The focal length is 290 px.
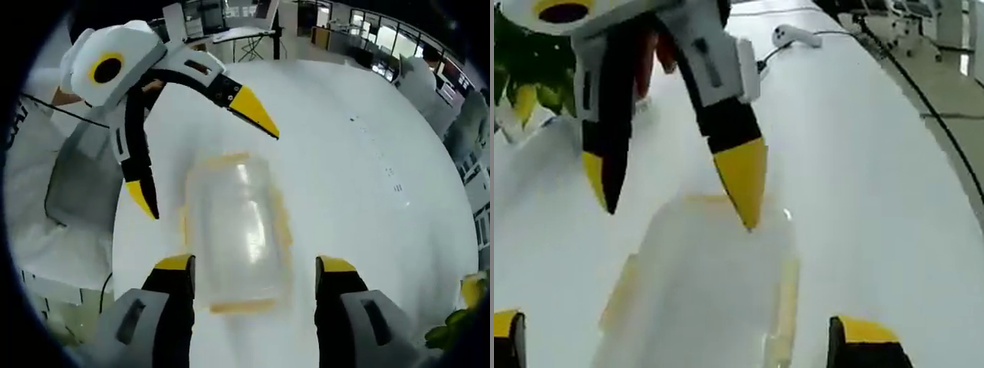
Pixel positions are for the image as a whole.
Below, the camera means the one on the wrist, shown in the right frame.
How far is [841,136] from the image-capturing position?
36.6 centimetres

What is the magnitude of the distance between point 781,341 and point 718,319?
56 millimetres

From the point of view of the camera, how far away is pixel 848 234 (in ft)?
0.851

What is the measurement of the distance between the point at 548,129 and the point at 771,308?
0.675 m

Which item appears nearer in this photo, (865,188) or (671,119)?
(865,188)

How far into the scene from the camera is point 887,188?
28.8 cm

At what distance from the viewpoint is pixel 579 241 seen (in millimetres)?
307

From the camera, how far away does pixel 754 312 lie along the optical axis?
0.723ft

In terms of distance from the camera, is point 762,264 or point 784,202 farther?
point 784,202

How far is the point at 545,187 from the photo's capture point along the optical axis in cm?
40.9

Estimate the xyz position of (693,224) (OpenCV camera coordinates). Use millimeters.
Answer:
(-47, 43, 301)

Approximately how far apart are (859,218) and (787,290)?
10.3 centimetres

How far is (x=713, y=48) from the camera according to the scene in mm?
122

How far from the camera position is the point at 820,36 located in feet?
2.263

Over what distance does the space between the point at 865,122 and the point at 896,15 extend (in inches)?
147.02

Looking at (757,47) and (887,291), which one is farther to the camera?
(757,47)

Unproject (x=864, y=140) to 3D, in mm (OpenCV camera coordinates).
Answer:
(165, -55, 352)
